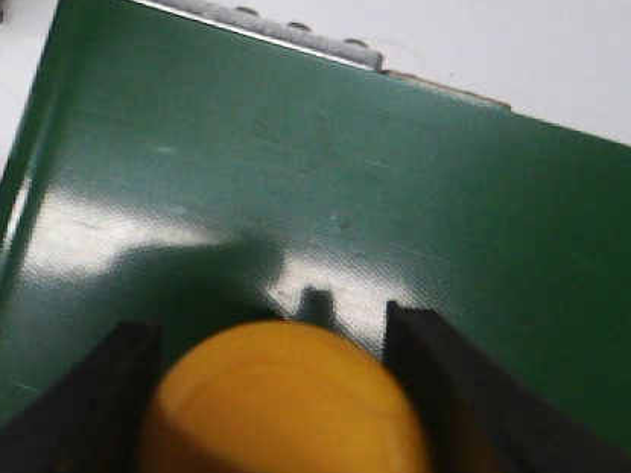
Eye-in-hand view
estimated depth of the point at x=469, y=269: 6.9 inches
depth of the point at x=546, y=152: 7.1 inches
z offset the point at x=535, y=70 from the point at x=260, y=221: 3.4 inches
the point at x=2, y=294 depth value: 6.4 inches
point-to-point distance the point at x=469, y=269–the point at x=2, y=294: 4.2 inches
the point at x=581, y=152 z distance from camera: 7.1 inches
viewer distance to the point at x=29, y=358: 6.4 inches
